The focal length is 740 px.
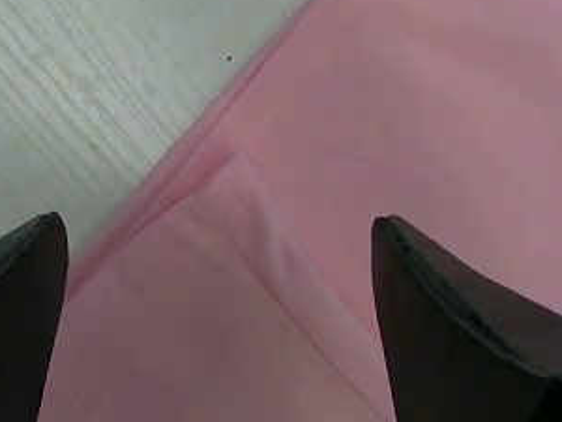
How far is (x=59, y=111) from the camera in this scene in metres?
0.210

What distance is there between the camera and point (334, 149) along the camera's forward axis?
9.40 inches

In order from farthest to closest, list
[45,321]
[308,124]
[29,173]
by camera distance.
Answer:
[308,124] → [29,173] → [45,321]

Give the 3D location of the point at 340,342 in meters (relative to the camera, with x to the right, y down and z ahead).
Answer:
(0.019, 0.042, 0.244)

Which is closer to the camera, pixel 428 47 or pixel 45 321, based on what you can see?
pixel 45 321

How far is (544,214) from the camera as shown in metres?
0.267

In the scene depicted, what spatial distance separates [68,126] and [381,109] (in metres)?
0.101

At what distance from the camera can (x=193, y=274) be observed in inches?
8.89

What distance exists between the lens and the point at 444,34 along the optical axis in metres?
0.249

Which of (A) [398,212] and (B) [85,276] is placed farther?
(A) [398,212]

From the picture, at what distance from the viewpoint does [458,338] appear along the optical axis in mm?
93

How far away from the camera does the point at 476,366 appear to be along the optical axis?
86 mm

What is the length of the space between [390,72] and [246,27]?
51 millimetres

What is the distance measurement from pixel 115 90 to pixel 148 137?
0.017m

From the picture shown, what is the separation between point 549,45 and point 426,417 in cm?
19.2

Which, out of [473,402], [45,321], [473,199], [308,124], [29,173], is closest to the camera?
[473,402]

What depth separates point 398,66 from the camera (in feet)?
0.801

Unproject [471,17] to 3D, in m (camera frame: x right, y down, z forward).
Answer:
(0.065, -0.067, 0.252)

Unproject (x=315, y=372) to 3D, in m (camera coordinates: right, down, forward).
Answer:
(0.011, 0.051, 0.242)

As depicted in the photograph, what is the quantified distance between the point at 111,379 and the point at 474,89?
0.500 feet

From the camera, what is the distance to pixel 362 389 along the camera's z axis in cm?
24.8

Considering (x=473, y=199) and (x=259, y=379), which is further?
(x=473, y=199)

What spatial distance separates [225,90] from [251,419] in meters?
0.102
